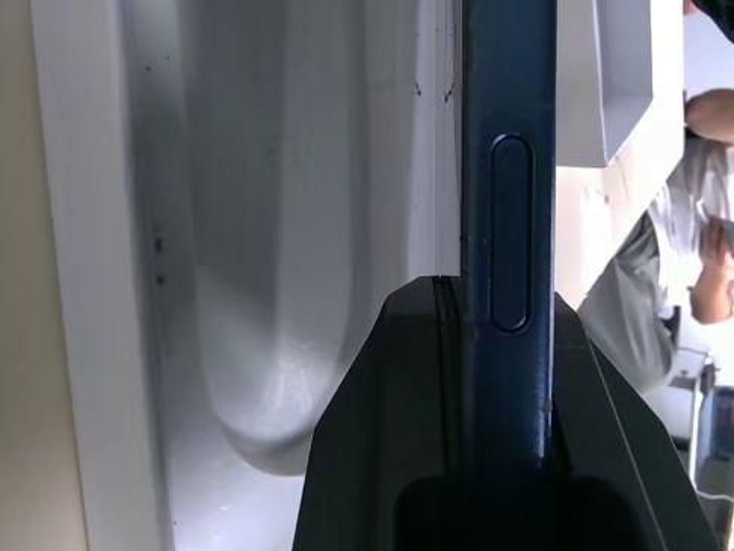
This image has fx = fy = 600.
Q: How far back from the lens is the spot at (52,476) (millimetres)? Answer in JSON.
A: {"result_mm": 100}
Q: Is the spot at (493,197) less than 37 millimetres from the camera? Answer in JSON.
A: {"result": false}
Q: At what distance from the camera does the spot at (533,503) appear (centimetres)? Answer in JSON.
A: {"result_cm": 6.0}
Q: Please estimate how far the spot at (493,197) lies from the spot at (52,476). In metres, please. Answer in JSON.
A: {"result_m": 0.085}
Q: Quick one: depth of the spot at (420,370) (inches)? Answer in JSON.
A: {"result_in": 2.8}
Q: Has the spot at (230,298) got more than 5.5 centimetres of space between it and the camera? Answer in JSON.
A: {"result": true}
